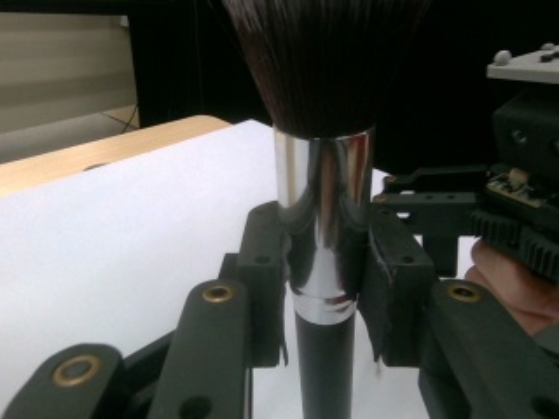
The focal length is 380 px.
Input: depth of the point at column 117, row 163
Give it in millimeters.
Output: 429
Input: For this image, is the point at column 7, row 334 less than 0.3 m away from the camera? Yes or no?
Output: Yes
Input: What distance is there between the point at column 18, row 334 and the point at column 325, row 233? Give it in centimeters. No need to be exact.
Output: 24
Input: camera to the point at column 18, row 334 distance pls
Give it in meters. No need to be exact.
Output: 0.23
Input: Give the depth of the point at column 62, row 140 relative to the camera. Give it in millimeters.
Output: 1633
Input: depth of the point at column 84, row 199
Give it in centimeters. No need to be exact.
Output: 36
